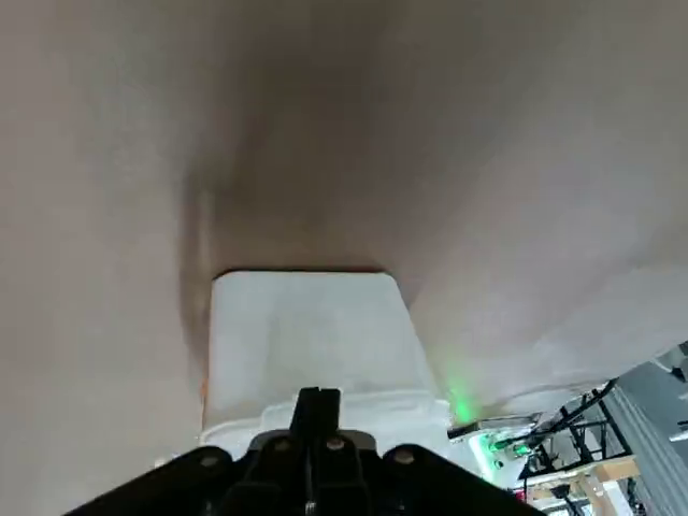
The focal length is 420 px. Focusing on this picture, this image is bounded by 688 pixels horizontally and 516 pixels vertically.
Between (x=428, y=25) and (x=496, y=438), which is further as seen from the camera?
(x=496, y=438)

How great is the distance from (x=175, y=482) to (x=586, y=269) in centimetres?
37.7

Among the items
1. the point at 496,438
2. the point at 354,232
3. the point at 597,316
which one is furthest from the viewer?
the point at 496,438

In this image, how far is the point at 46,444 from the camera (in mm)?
465

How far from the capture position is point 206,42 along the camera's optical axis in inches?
6.25

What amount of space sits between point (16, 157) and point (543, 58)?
0.793 ft

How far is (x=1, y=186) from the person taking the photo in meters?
0.192

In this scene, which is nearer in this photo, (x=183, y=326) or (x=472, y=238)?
(x=472, y=238)

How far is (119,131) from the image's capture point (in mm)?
181

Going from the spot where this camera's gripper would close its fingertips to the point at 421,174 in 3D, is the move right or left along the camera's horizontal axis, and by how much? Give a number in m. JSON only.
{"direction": "right", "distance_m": 0.052}

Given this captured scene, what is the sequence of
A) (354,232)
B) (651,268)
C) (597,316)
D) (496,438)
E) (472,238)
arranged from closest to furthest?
(354,232) < (472,238) < (651,268) < (597,316) < (496,438)

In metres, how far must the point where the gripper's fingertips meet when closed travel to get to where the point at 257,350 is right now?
0.091

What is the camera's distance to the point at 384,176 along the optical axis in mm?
234

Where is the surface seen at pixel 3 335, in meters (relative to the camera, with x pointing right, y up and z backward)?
(-0.236, -0.053, -0.285)

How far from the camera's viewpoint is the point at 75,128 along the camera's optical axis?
17.6 centimetres

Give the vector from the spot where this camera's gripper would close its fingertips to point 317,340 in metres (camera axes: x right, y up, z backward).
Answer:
(-0.008, 0.006, -0.096)

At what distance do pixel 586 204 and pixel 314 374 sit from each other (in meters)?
0.222

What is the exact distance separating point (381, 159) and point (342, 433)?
0.490 feet

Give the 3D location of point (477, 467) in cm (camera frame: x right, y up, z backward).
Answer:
(25.8, -40.4, -80.6)

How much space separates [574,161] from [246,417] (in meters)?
0.240

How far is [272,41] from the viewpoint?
0.163m

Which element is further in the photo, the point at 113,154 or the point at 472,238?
the point at 472,238

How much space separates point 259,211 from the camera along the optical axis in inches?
9.31

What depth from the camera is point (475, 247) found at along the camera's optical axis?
309mm

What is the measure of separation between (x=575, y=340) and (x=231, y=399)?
0.467m

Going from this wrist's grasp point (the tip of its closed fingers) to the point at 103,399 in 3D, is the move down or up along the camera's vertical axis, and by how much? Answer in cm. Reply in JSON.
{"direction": "down", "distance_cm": 8.1}

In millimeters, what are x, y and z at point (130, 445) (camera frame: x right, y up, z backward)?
(-273, -236, -524)
